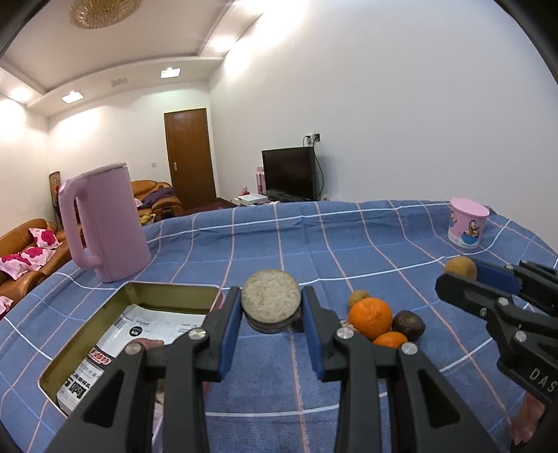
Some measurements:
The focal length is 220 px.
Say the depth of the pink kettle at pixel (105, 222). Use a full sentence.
From the viewpoint of this photo, the pink kettle at pixel (105, 222) is 30 cm away.
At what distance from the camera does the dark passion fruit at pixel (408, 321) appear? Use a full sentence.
The range from the camera to the dark passion fruit at pixel (408, 321) is 17 cm.
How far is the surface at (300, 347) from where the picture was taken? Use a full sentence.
Seen from the camera, the surface at (300, 347) lies at a depth of 19 cm.
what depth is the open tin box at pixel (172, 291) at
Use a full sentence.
The range from the camera to the open tin box at pixel (172, 291) is 23 cm.
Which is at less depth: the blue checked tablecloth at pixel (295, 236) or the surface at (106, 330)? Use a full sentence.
Of the blue checked tablecloth at pixel (295, 236) and the surface at (106, 330), the lower depth value goes to the surface at (106, 330).
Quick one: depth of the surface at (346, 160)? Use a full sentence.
The surface at (346, 160) lies at roughly 149 cm from the camera.
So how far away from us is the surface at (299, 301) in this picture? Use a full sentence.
The surface at (299, 301) has a depth from the camera of 11 cm.
